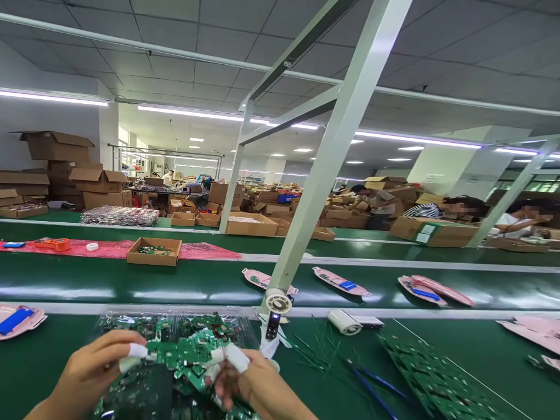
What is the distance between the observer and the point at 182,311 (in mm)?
445

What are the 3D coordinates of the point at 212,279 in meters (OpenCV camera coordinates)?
(-0.248, 0.363, 0.681)

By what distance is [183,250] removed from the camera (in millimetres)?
816

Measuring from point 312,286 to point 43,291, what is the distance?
98.5 centimetres

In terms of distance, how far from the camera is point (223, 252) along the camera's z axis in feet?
2.941

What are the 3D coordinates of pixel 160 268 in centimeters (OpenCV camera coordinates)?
(-47.0, 33.2, 64.9)

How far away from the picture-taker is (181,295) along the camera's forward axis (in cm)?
53.6

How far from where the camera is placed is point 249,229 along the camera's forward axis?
132.8 centimetres

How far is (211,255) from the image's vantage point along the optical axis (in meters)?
0.848

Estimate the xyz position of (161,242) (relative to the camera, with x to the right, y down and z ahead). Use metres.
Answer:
(-0.567, 0.224, 0.787)

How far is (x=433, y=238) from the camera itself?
2.153 meters

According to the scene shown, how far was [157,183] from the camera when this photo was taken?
3083 millimetres

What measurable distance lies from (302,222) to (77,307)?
0.660m

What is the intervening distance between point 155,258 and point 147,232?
23.53 inches

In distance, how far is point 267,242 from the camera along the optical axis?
4.890 feet
